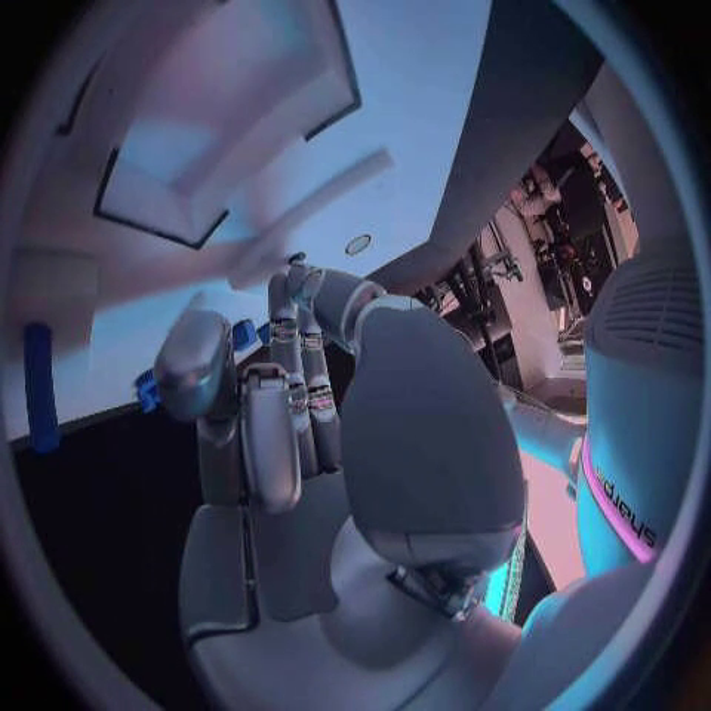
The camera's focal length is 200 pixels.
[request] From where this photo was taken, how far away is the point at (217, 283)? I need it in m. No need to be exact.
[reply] About 0.10 m.
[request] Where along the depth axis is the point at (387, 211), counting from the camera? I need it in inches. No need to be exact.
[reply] Roughly 5 in from the viewpoint.
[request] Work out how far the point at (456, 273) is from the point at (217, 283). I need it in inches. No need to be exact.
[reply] About 25 in apart.
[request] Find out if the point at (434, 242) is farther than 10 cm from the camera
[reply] Yes.
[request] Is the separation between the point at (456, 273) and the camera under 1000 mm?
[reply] Yes.
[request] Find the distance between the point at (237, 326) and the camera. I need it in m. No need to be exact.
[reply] Close to 0.16 m.
